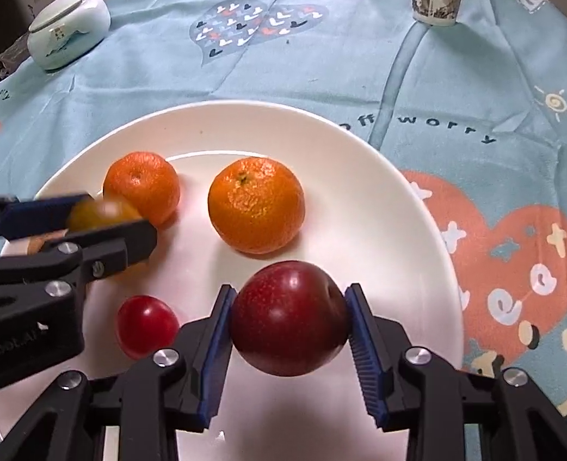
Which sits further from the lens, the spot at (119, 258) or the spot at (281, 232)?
I'd go with the spot at (281, 232).
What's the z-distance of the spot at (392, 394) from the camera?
It's 67 millimetres away.
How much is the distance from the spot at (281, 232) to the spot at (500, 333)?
That's roughly 120 millimetres.
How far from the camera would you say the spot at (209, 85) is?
Roughly 265 millimetres from the viewpoint.
